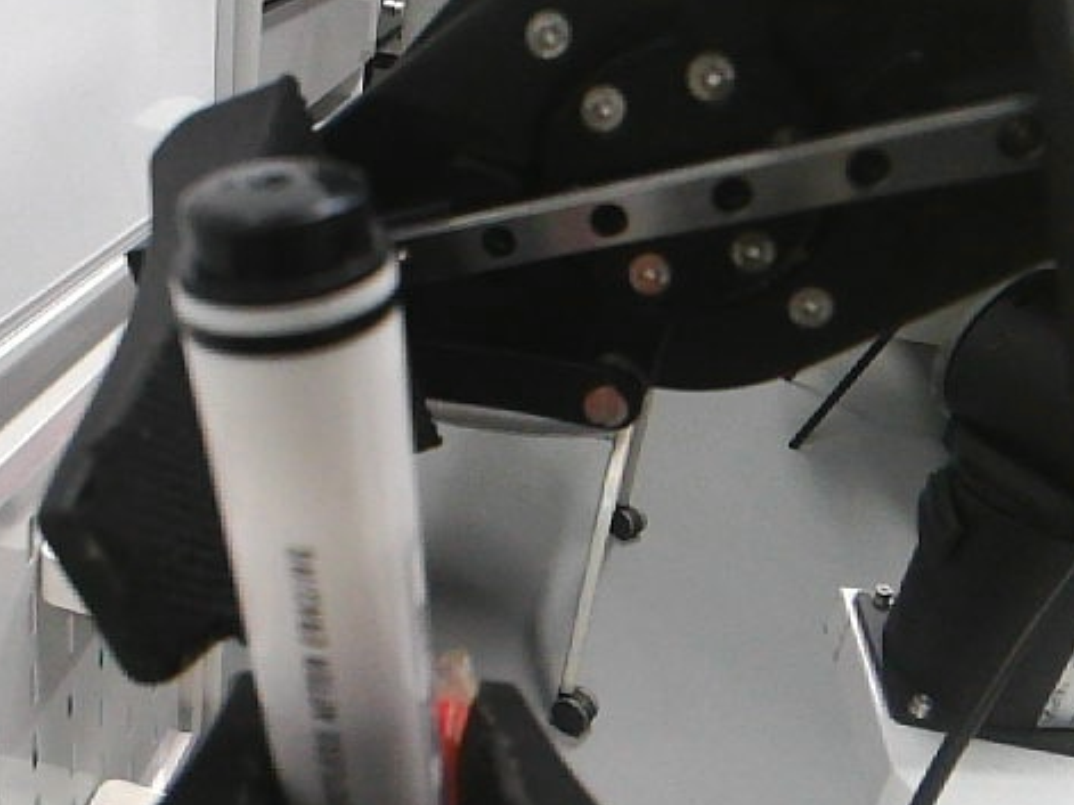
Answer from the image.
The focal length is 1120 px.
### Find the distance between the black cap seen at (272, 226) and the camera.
7.5 cm

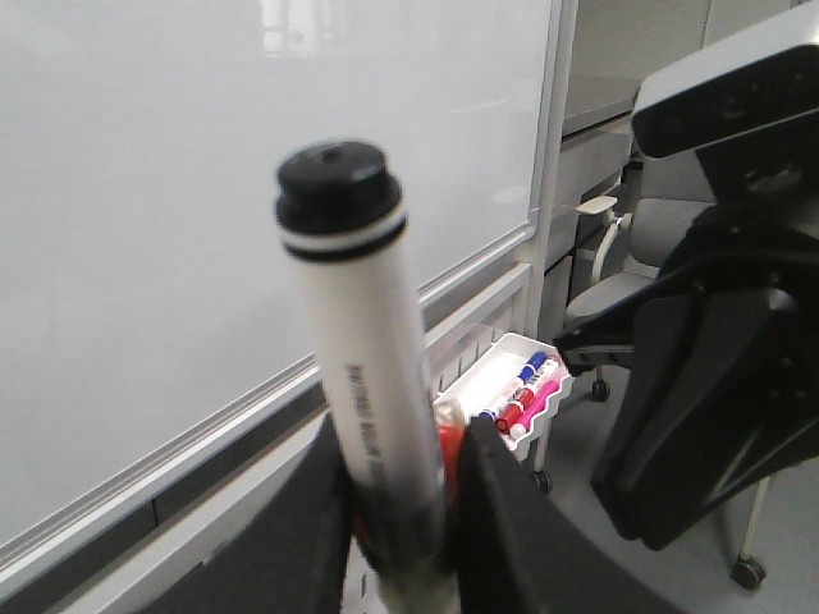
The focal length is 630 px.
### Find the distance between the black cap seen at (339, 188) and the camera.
6.5 cm

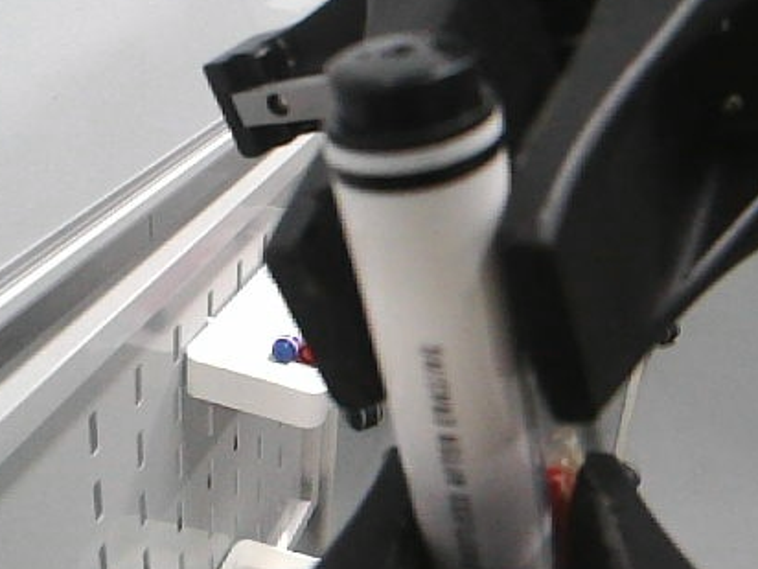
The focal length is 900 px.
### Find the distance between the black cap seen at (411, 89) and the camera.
7.4 cm

